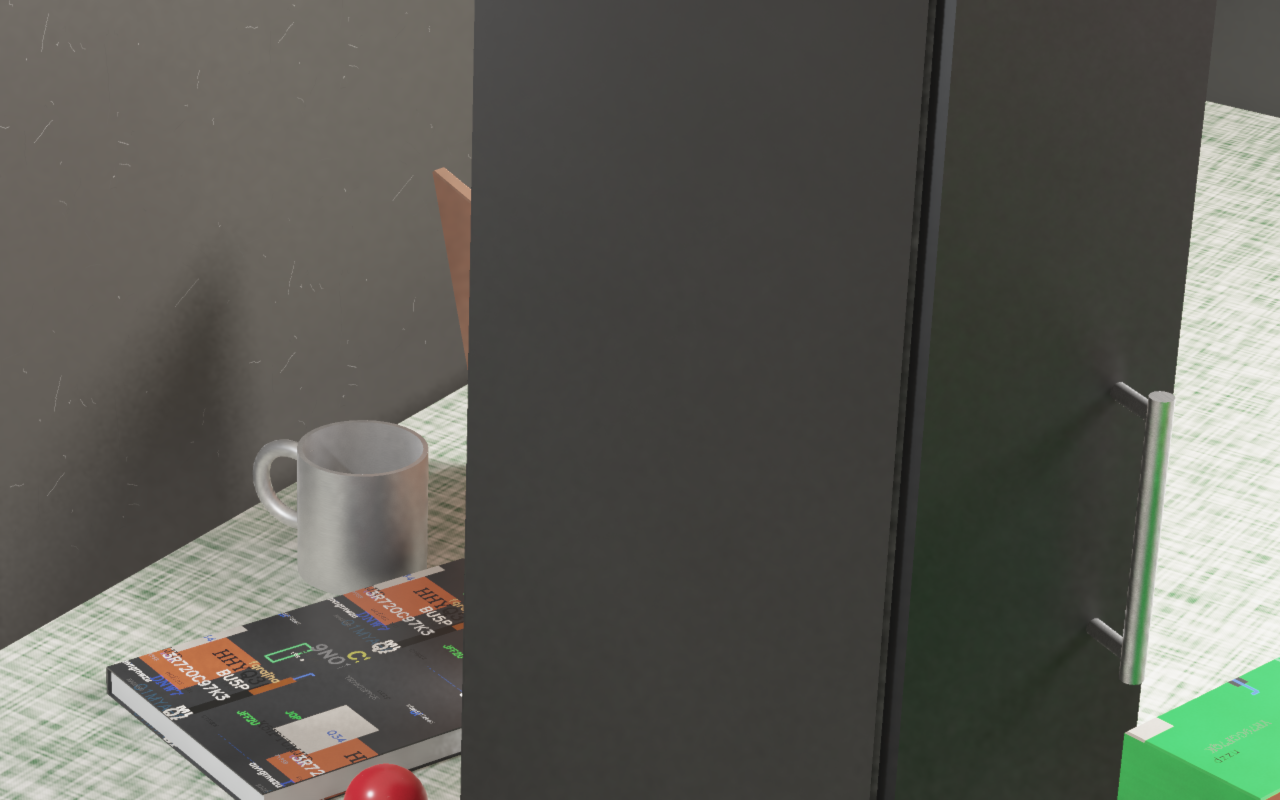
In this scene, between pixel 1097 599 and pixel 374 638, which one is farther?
pixel 374 638

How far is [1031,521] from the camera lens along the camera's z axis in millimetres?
1473

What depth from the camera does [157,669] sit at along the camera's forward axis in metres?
1.892

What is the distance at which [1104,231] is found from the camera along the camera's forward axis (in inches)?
56.28

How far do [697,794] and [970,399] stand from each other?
234mm

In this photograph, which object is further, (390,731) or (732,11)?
(390,731)

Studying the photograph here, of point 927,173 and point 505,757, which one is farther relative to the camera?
point 505,757

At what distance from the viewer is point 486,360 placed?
4.945 ft

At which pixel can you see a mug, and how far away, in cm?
(353, 502), 198.7 cm

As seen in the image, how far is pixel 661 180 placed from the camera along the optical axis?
1438mm

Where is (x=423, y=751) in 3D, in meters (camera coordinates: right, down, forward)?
(-0.113, 0.183, 1.840)

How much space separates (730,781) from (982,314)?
0.252 m

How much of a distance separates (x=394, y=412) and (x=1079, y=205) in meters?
1.003

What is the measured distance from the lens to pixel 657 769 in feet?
5.081

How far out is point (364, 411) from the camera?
232.6 centimetres

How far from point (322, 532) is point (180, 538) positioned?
0.696ft

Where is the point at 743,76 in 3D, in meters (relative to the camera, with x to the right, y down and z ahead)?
(0.041, -0.129, 1.404)

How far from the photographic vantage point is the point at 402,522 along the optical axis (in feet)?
6.570
